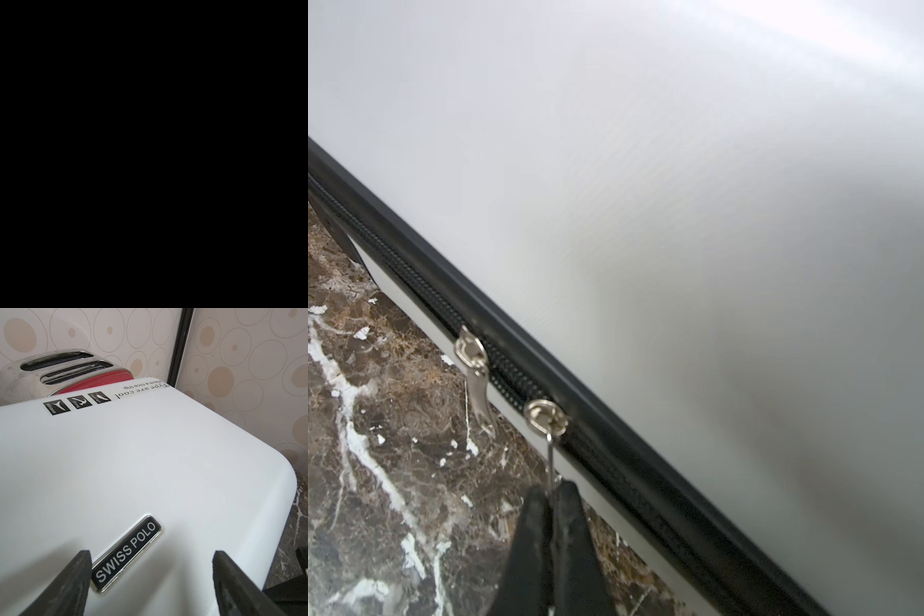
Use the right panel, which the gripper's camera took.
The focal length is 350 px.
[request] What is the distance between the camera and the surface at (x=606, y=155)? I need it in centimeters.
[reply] Roughly 5.2 centimeters.
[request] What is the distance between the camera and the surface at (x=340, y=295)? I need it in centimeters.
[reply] Roughly 21.7 centimeters.
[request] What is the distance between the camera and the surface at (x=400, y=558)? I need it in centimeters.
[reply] Roughly 15.3 centimeters.
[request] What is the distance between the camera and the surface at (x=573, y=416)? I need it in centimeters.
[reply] Roughly 8.5 centimeters.
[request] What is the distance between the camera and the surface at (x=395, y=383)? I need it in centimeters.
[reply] Roughly 19.5 centimeters.
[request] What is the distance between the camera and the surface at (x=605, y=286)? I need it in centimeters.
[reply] Roughly 6.3 centimeters.
